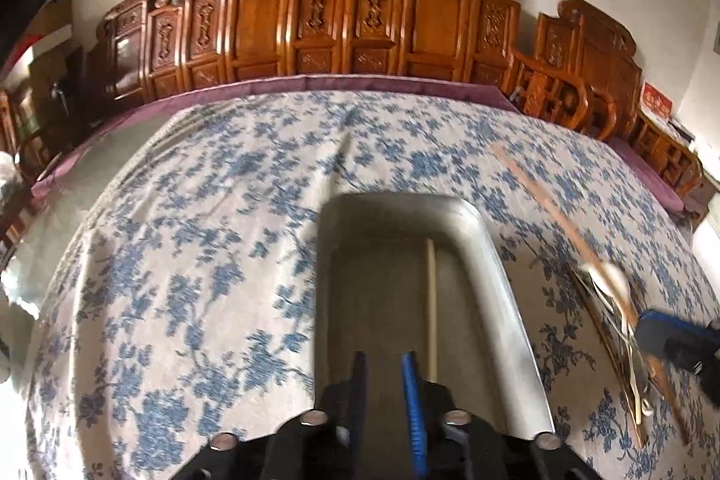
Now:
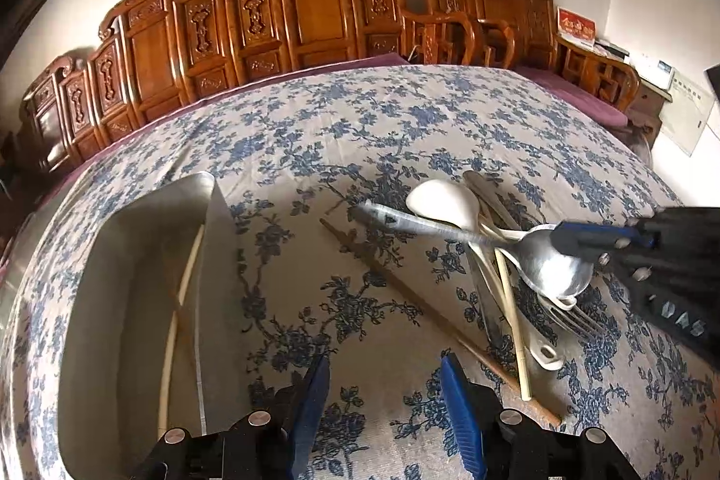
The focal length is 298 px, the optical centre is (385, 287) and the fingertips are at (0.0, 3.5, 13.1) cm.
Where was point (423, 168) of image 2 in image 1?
[580, 245]
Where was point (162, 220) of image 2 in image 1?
[375, 220]
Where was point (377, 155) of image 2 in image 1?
[549, 221]
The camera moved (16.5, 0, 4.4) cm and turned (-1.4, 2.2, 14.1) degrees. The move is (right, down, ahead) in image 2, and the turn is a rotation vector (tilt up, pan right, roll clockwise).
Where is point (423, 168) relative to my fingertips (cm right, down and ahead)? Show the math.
Same point in image 1: (580, 245)
Lens distortion: too large to triangulate
Depth: about 25.9 cm
Right of the camera: about 3.5 cm
Down from the camera: about -11.0 cm
From the fingertips = (right, down, depth) - fingertips = (3.5, -11.0, 25.9) - (0.0, 3.5, 13.1) = (3.5, -14.5, 12.8) cm
Between the fingers? no
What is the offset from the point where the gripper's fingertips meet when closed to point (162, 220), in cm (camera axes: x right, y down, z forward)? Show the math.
Same point in image 1: (375, 220)
Lens distortion: too large to triangulate
Depth: about 19.2 cm
Right of the camera: about -18.6 cm
Down from the camera: about -5.5 cm
From the fingertips = (right, down, depth) - fingertips = (-18.6, -5.5, 19.2) - (0.0, 3.5, 13.1) = (-18.6, -9.0, 6.1) cm
Between the fingers? no
